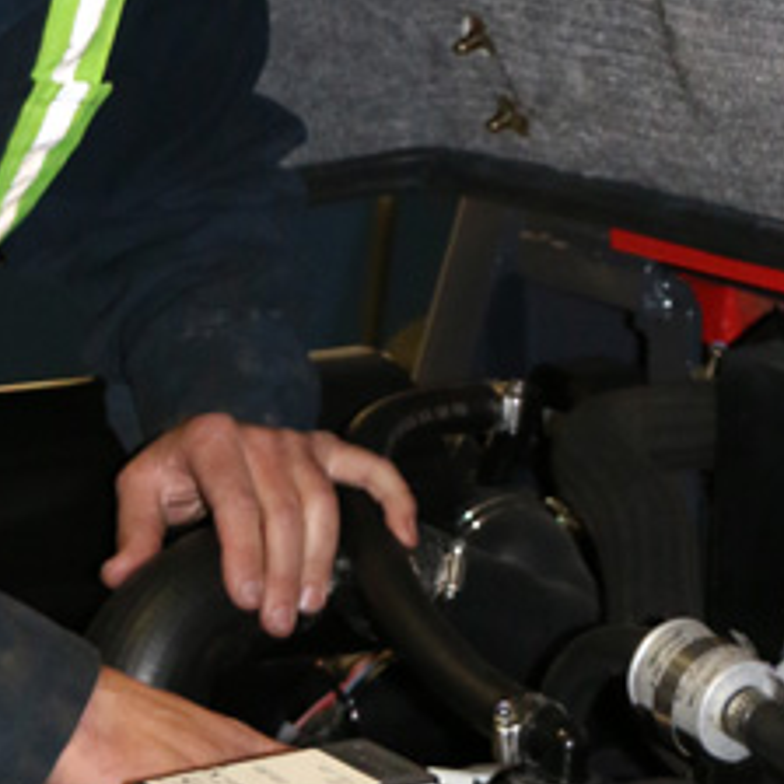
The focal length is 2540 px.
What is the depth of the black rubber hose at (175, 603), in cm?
131.6
